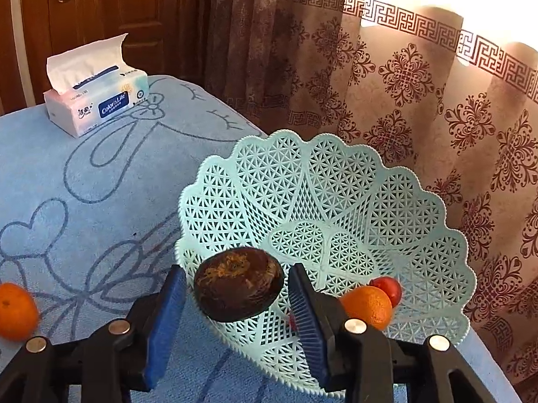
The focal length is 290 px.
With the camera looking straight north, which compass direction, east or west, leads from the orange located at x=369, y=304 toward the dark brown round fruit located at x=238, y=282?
west
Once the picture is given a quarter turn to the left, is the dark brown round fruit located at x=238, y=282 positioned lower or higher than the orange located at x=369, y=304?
lower
